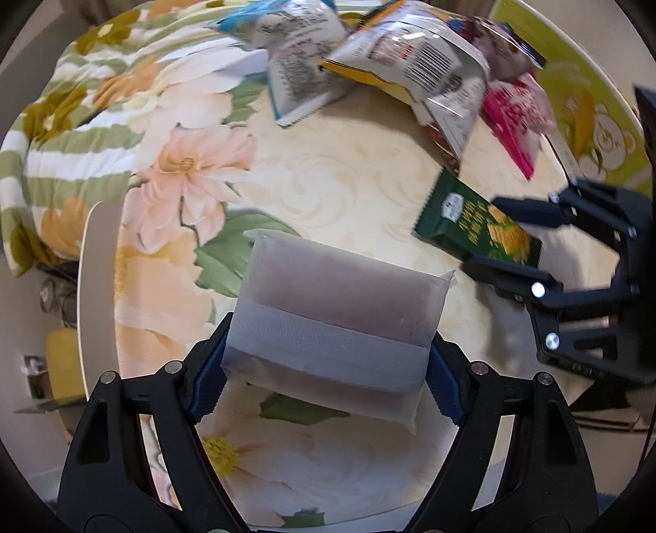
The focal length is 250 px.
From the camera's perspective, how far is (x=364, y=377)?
83mm

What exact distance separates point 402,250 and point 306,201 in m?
0.06

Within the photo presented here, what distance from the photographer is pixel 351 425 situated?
0.335 feet

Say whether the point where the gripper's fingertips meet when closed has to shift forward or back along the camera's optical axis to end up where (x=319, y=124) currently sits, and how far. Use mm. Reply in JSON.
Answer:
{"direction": "forward", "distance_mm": 23}

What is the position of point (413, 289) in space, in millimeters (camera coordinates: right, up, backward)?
(33, -14, -91)

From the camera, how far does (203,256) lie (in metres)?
0.12

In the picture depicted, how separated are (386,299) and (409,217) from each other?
2.56 inches

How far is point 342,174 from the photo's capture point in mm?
143

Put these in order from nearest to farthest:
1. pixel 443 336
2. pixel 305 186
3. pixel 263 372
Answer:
pixel 263 372 → pixel 443 336 → pixel 305 186

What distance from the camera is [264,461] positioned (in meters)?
0.09

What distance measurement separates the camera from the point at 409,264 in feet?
0.42

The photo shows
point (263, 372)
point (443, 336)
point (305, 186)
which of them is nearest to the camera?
point (263, 372)

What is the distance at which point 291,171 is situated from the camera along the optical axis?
14.1 cm

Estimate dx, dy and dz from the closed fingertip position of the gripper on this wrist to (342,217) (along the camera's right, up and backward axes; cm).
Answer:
(0.8, 5.3, -0.4)

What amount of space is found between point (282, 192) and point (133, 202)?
0.319ft

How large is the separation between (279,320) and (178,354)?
68mm

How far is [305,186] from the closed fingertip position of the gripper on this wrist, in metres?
0.07

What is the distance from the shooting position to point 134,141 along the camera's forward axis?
0.14 m

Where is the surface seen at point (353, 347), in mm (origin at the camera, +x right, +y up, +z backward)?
(9, -34, -86)

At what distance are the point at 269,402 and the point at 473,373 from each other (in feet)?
0.30

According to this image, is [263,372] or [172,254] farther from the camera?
[172,254]

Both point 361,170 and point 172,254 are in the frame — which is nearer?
point 172,254

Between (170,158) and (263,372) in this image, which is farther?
(170,158)

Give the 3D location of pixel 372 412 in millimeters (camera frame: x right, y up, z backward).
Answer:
(19, -68, -91)

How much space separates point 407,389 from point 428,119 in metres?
0.15

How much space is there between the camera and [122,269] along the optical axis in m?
0.11

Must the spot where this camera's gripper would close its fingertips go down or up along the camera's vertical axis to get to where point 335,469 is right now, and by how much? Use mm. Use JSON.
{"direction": "down", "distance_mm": 75}
